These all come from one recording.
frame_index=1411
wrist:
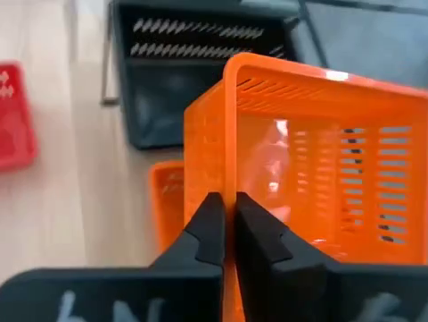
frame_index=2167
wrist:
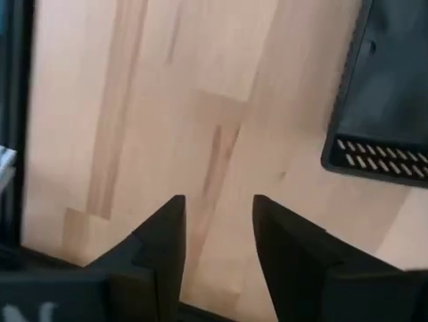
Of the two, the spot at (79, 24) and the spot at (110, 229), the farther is the spot at (110, 229).
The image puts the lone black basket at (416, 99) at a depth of 8 inches.
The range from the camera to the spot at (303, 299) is 3 inches.
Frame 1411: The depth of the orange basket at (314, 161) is 8 inches.
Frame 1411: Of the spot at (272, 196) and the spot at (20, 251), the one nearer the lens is the spot at (272, 196).
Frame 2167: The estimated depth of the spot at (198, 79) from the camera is 9 inches.
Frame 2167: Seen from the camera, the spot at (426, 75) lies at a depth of 8 inches.
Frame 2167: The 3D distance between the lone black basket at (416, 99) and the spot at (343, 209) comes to 4 inches.
